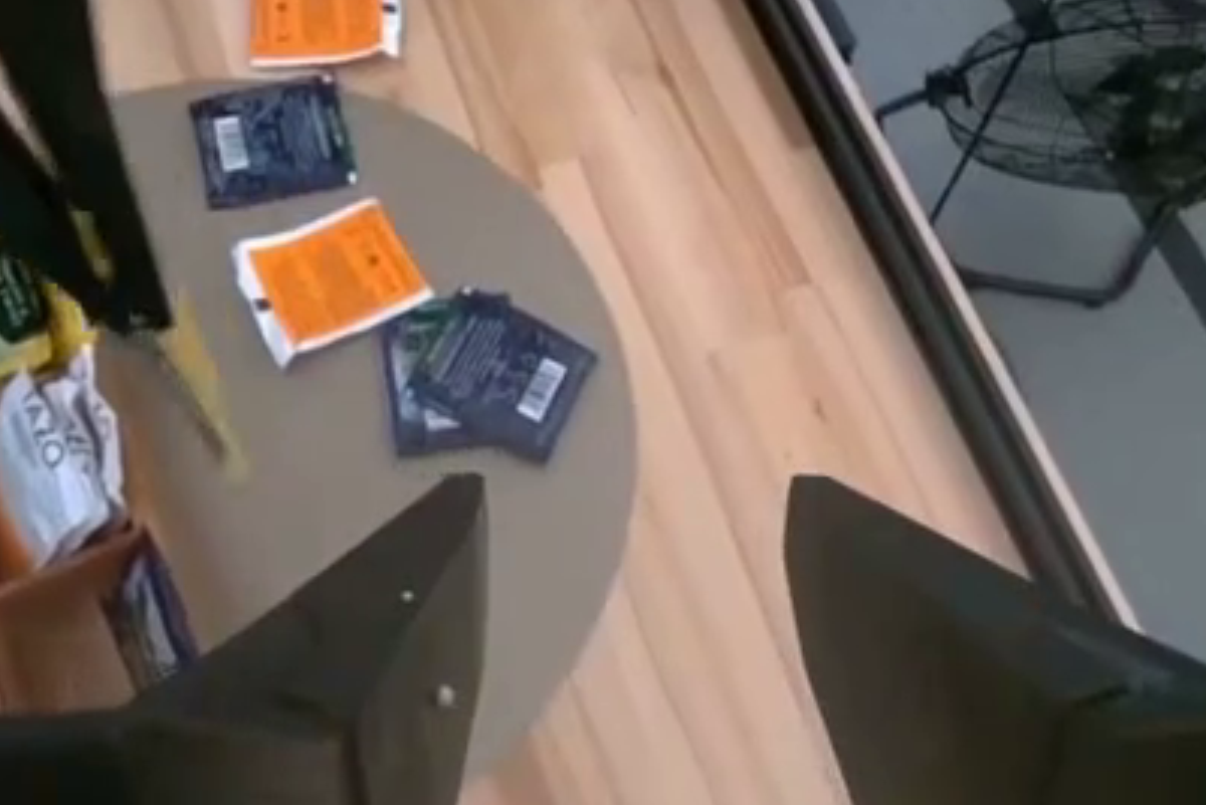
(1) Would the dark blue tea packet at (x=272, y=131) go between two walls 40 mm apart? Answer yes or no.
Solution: No
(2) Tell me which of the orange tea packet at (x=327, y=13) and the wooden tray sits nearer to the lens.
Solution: wooden tray
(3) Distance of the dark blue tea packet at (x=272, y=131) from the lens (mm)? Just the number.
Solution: 500
